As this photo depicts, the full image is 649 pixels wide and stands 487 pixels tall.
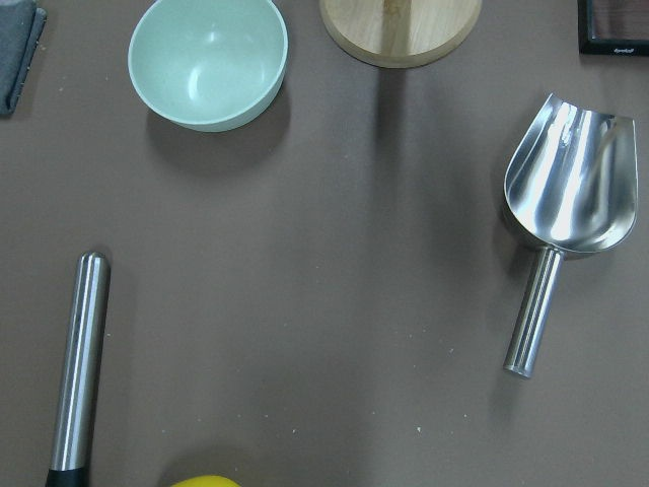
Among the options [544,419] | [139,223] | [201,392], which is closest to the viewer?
[544,419]

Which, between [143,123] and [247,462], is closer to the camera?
[247,462]

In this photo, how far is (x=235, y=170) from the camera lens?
1.377ft

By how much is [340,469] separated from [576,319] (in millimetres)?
217

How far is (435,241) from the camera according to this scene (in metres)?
0.389

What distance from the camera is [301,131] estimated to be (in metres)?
0.422

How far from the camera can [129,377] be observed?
1.276 feet

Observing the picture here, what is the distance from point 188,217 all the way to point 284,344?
14.1 cm

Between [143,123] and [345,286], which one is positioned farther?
[143,123]

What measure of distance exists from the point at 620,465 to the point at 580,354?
82 mm

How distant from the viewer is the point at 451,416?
360mm

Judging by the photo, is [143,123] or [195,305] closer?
[195,305]

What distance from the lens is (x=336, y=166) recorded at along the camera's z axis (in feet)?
1.351

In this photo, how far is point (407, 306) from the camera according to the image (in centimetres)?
38.0

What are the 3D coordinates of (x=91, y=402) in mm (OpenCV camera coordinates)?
(-191, 131, 382)

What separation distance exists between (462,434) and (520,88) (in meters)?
0.294

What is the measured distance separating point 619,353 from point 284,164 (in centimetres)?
30.9

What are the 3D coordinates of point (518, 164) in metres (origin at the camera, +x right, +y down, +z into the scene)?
(0.149, -0.060, 0.363)

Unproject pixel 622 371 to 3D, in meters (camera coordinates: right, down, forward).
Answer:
(0.225, 0.099, 0.355)

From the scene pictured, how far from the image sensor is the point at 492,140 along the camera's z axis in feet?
1.324

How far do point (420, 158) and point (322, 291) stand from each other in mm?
142

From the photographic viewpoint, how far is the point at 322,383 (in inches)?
14.72

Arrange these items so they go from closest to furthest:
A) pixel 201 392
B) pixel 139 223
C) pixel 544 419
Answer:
1. pixel 544 419
2. pixel 201 392
3. pixel 139 223
